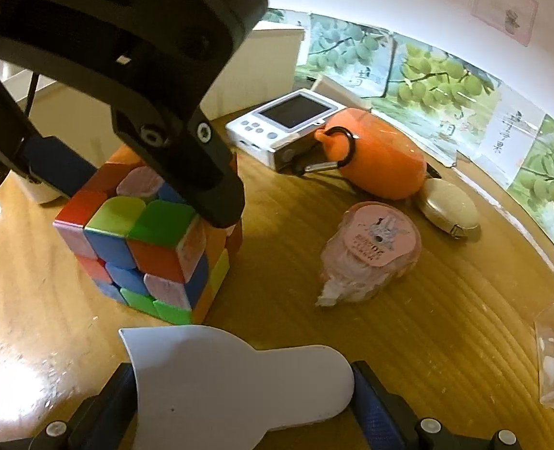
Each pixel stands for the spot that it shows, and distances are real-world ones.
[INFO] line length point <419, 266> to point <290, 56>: 24.7 cm
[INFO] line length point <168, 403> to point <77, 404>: 5.7 cm
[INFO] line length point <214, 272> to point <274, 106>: 16.7 cm
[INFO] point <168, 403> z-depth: 7.6 cm
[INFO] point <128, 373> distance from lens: 8.3 cm
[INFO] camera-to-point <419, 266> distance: 16.3 cm
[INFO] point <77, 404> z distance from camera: 8.9 cm
